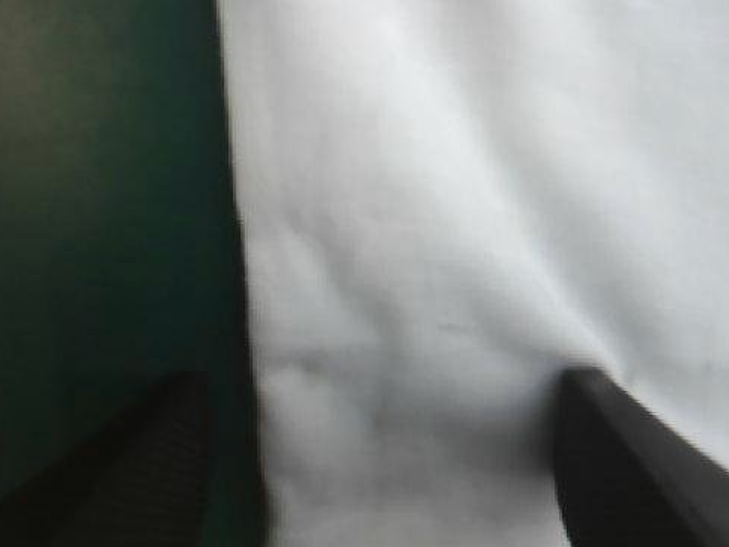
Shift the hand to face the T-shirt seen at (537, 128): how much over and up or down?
Right: 0.021 m / up: 0.047 m
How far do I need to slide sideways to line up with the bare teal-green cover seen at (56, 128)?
Left: 0.047 m
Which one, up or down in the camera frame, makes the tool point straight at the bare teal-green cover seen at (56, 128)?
Up
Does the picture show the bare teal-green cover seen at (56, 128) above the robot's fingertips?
Yes
